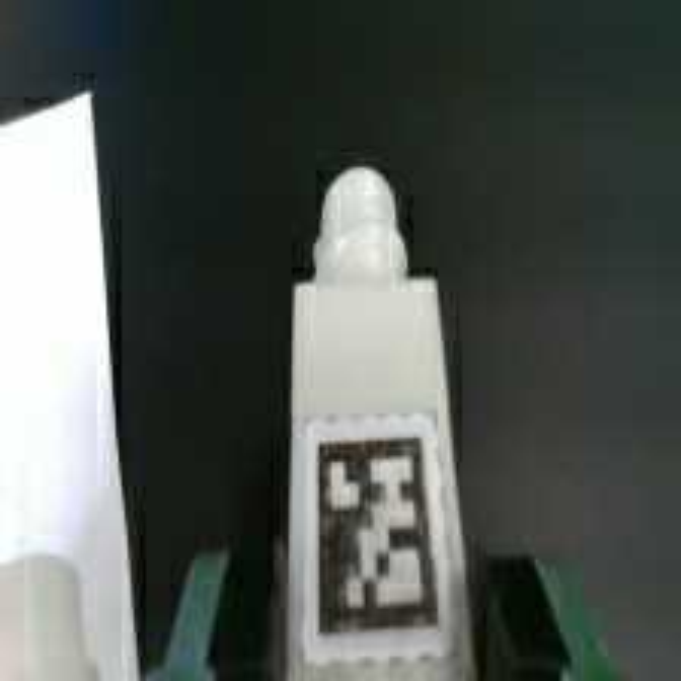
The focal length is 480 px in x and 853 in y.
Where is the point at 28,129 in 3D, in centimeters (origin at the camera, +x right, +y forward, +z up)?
(-10.7, 16.3, 3.9)

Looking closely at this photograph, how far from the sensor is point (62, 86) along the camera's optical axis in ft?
0.564

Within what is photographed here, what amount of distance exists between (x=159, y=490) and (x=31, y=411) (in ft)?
0.126

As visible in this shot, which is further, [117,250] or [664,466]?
[117,250]

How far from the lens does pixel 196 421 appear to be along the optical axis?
12.6cm

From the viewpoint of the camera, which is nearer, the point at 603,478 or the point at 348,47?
the point at 603,478

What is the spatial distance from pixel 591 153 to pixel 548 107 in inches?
0.68

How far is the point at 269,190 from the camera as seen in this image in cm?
15.5

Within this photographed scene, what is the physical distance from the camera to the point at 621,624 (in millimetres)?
109

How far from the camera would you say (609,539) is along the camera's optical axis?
116 millimetres

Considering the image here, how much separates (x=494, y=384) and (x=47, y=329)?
124 mm

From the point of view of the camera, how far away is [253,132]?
16.5 centimetres

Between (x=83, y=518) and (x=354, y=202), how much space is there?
7.8cm

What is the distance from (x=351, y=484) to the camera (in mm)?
78

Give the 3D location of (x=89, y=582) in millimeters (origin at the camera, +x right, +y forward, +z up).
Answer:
(-59, 111, -32)

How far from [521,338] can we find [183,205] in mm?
105

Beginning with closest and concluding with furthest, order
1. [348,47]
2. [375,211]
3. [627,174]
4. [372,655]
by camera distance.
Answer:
[372,655] < [375,211] < [627,174] < [348,47]

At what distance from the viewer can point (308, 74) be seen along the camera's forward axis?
0.575ft

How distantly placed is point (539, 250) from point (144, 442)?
11.7cm

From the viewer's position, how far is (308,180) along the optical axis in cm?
15.7

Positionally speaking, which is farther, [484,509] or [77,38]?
[77,38]

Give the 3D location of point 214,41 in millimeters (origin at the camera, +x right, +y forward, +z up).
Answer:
(-49, 182, 62)

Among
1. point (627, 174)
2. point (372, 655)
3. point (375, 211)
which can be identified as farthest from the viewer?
point (627, 174)
